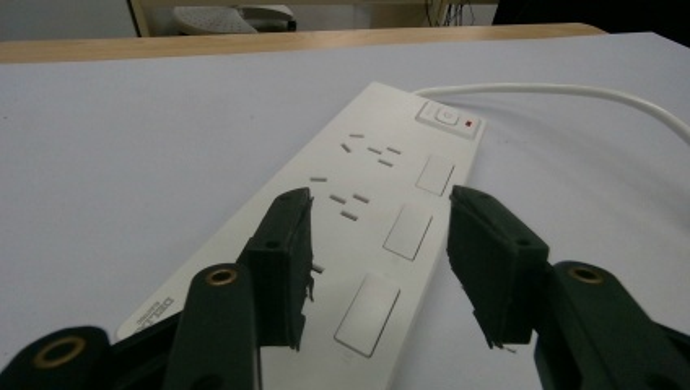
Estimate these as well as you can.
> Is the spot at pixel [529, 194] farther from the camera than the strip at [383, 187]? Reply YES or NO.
YES
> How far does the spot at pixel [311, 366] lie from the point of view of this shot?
11.2 cm
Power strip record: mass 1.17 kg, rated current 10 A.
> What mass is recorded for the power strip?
1.17 kg
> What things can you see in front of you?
I can see my dark gripper fingers, a white power strip with its cord, a pale-covered table with a wooden edge, and some objects in the background.
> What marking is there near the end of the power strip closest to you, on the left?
There is grey printed lettering near that corner of the strip.
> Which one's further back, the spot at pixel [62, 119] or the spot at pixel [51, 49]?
the spot at pixel [51, 49]
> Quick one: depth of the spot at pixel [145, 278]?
15.2 cm
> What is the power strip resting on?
A pale-covered table
